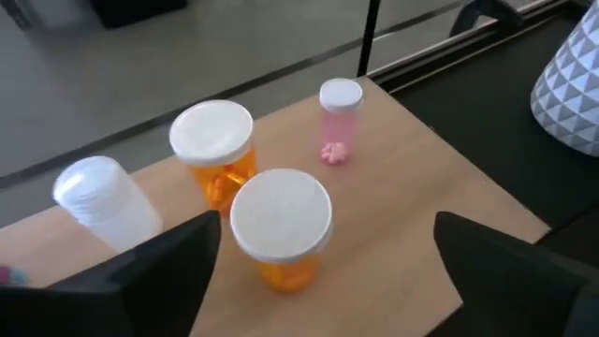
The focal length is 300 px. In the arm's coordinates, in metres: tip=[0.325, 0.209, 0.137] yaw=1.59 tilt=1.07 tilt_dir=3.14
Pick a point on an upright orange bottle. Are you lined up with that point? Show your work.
Upright orange bottle: at (282, 225)
Where the gripper would land if lowered vertically: (324, 249)
Offset right in the image ≈ -0.018 m
Offset up in the image ≈ 0.009 m
Image right, in the arm's axes = (cos(yaw), sin(yaw)) = (cos(1.59), sin(1.59)) = (-0.019, 1.000)
Image up, in the arm's axes = (-sin(yaw), cos(yaw)) = (-1.000, -0.019)
Move = offset right × image right + offset up × image up = -0.018 × (-0.019, 1.000) + 0.009 × (-1.000, -0.019) = (-0.009, -0.018) m
Goal = tip + move = (0.325, 0.209) + (-0.009, -0.018) = (0.316, 0.191) m
Distance to move = √((-0.009)² + (-0.018)²) = 0.02012 m
Lined up (within 0.02 m)? 0.02012 ≥ 0.02, so no
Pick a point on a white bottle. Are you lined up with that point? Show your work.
White bottle: at (98, 197)
Where the gripper would land if lowered vertically: (324, 249)
Offset right in the image ≈ -0.110 m
Offset up in the image ≈ 0.029 m
Image right, in the arm's axes = (cos(yaw), sin(yaw)) = (cos(1.59), sin(1.59)) = (-0.019, 1.000)
Image up, in the arm's axes = (-sin(yaw), cos(yaw)) = (-1.000, -0.019)
Move = offset right × image right + offset up × image up = -0.110 × (-0.019, 1.000) + 0.029 × (-1.000, -0.019) = (-0.027, -0.111) m
Goal = tip + move = (0.325, 0.209) + (-0.027, -0.111) = (0.298, 0.098) m
Distance to move = √((-0.027)² + (-0.111)²) = 0.114 m
Lined up (within 0.02 m)? 0.114 ≥ 0.02, so no
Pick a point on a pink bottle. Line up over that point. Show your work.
Pink bottle: at (339, 123)
Where the gripper would land if lowered vertically: (324, 249)
Offset right in the image ≈ 0.015 m
Offset up in the image ≈ 0.095 m
Image right, in the arm's axes = (cos(yaw), sin(yaw)) = (cos(1.59), sin(1.59)) = (-0.019, 1.000)
Image up, in the arm's axes = (-sin(yaw), cos(yaw)) = (-1.000, -0.019)
Move = offset right × image right + offset up × image up = 0.015 × (-0.019, 1.000) + 0.095 × (-1.000, -0.019) = (-0.095, 0.013) m
Goal = tip + move = (0.325, 0.209) + (-0.095, 0.013) = (0.230, 0.222) m
Distance to move = √((-0.095)² + 0.013²) = 0.096 m
Lined up before the move (within 0.02 m)? 0.096 ≥ 0.02, so no
